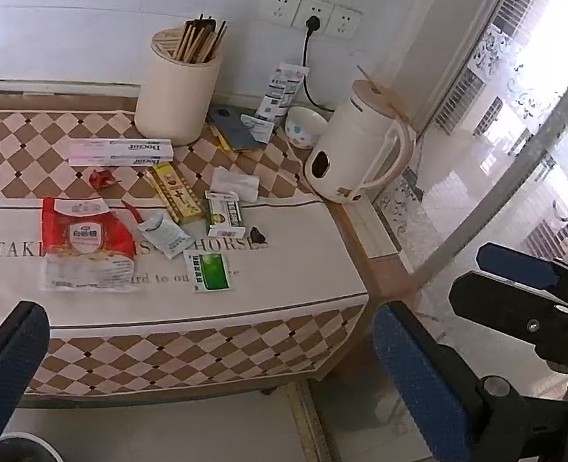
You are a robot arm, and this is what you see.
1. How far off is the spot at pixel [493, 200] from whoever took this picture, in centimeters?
77.5 cm
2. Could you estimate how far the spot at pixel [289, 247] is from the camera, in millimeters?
743 mm
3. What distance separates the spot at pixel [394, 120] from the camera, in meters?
0.731 m
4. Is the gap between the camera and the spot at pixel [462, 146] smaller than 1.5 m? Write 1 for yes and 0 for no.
1
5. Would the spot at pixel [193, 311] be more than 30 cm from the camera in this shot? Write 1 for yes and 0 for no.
1
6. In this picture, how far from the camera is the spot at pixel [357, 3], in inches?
32.7 in
